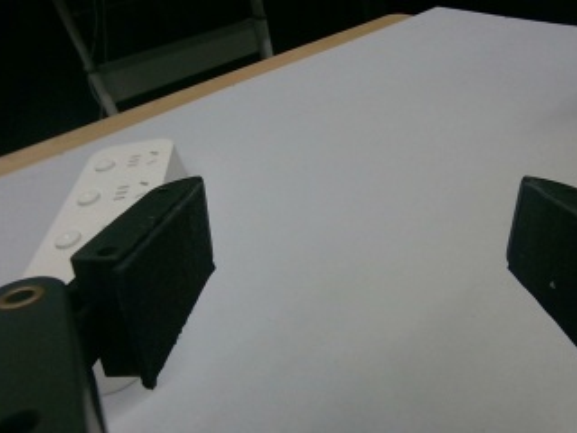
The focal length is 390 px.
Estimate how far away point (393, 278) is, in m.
0.229
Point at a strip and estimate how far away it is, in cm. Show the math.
Position in the image: (105, 199)
Edges: (27, 267), (167, 139)
Size in the image = √((167 - 27)² + (267 - 139)²) = 190 px
Physical size ≈ 14.0 cm
Depth = focal length · physical size / size in the image = 390 · 14.0 / 190 = 28.7 cm
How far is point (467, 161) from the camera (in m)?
0.313
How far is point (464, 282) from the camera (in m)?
0.222
